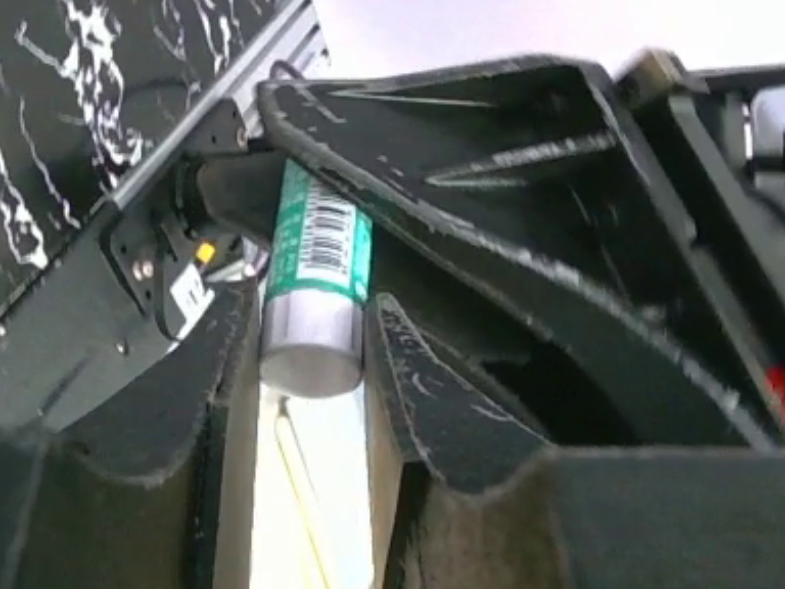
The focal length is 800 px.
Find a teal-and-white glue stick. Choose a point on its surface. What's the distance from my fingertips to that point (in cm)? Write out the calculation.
Where the fingertips would meet: pixel (315, 291), depth ≈ 14.9 cm
Teal-and-white glue stick: pixel (311, 344), depth ≈ 13.5 cm
Ahead = object depth − fingertip depth = 13.5 − 14.9 = -1.4 cm
Right of the fingertips ≈ -0.1 cm
Down from the fingertips ≈ 0.7 cm
Total distance = √(ahead² + right² + down²) = √((-1.4)² + (-0.1)² + 0.7²) = 1.6 cm
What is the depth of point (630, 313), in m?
0.154
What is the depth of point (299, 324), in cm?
13.8
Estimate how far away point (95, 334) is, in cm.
51.1
